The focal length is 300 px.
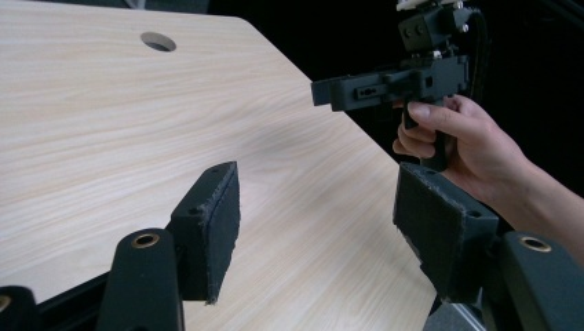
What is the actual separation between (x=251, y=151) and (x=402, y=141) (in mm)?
187

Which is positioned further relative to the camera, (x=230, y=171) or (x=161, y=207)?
(x=161, y=207)

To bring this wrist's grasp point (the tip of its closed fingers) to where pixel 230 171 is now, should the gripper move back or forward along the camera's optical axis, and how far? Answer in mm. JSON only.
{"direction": "back", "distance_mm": 22}

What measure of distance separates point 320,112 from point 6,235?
43.4cm

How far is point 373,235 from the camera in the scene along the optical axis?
1.287 feet

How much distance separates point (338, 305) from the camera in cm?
29.9

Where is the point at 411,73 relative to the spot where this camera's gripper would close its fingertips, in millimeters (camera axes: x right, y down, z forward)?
(86, -81, 126)

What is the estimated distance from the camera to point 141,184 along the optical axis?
28.6cm

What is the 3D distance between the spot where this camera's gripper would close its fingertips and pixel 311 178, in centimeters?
29.4

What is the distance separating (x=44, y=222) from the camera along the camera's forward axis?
22.8cm

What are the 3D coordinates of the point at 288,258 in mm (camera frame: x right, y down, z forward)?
(-4, 96, 309)

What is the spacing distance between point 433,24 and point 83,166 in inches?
13.19

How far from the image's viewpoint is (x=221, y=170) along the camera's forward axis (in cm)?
9.2

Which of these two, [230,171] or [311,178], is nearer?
[230,171]

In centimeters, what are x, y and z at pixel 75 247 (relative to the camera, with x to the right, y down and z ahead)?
(-16.6, 6.2, 22.6)

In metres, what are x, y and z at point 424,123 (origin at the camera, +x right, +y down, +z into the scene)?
(0.117, -0.037, 0.263)

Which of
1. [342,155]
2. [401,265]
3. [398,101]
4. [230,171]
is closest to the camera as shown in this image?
[230,171]

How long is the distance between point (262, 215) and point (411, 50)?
22.9 cm

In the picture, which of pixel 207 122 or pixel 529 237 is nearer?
pixel 529 237

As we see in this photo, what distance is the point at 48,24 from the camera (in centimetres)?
36.8

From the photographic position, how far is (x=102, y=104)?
1.069ft

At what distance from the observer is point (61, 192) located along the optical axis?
24.7 cm

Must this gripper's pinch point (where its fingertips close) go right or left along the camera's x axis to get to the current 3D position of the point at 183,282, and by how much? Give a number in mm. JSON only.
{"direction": "left", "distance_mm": 36}

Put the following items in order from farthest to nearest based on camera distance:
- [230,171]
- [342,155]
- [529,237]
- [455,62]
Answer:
[342,155] > [455,62] > [230,171] > [529,237]

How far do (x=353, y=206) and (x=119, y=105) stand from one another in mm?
314

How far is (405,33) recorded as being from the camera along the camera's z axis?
28.5 centimetres
